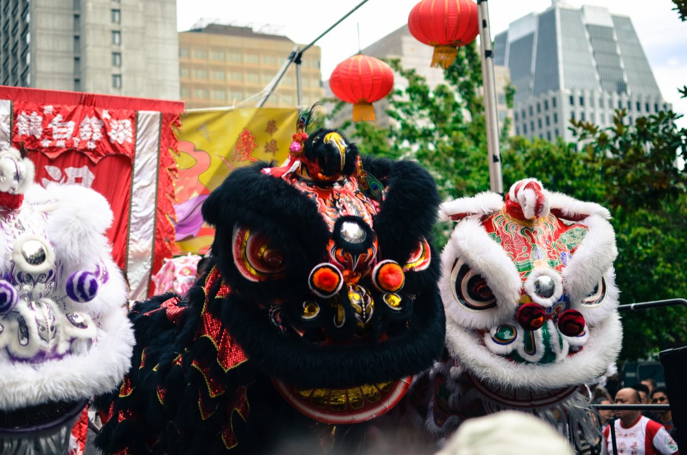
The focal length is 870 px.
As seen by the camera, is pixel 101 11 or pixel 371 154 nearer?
pixel 371 154

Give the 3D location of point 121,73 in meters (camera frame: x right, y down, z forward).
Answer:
(-11.36, -7.87, 44.50)

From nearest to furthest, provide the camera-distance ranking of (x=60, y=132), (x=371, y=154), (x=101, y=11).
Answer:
(x=371, y=154) < (x=60, y=132) < (x=101, y=11)

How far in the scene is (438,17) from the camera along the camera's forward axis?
741 centimetres

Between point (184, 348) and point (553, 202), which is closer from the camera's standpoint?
point (184, 348)

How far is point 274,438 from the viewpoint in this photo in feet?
9.87

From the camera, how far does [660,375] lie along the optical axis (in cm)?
1470

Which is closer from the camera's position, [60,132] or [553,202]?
[553,202]

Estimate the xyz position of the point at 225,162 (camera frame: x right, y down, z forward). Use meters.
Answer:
(-1.10, -0.61, 8.16)

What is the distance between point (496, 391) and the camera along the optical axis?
368cm

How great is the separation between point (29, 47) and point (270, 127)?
1564 inches

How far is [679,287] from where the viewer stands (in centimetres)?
1684

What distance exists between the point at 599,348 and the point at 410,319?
111 cm

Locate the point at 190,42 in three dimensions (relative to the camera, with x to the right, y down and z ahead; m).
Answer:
(-11.09, -13.43, 63.06)

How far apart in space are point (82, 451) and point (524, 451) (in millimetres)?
3312

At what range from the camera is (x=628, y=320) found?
17062 mm

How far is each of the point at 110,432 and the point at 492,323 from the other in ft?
5.53

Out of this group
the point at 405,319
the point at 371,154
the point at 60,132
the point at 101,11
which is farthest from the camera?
the point at 101,11

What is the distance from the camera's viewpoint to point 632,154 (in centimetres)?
695

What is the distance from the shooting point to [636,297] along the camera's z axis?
1706 cm

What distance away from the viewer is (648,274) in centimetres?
1688

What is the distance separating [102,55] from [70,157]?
39731 mm

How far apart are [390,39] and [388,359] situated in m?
68.8
